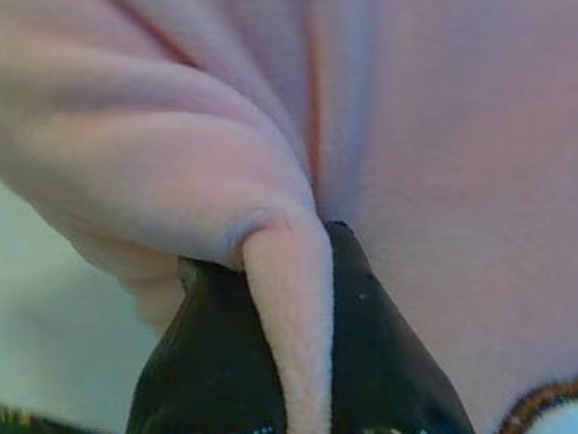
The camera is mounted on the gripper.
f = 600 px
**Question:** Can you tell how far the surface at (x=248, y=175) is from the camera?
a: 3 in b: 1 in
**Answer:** a

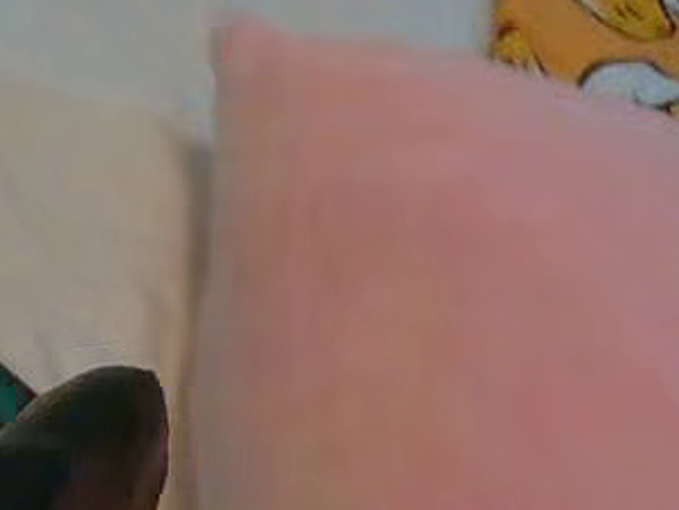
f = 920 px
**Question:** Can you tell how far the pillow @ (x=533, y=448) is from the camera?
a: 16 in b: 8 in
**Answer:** b

